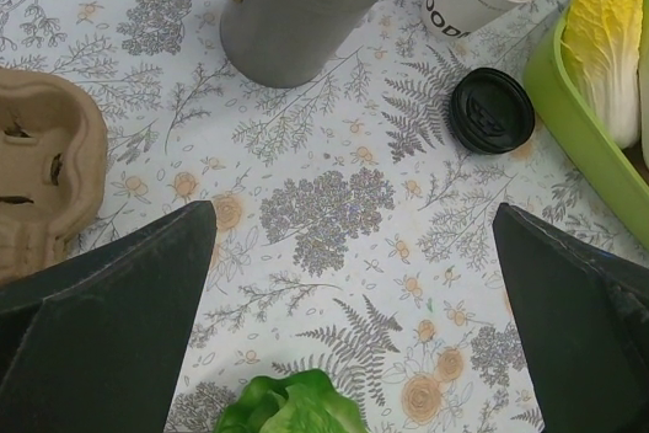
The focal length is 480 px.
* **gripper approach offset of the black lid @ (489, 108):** 286 millimetres
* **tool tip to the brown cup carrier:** 275 millimetres
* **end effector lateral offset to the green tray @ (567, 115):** 224 millimetres to the right
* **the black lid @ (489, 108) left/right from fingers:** 139 millimetres to the right
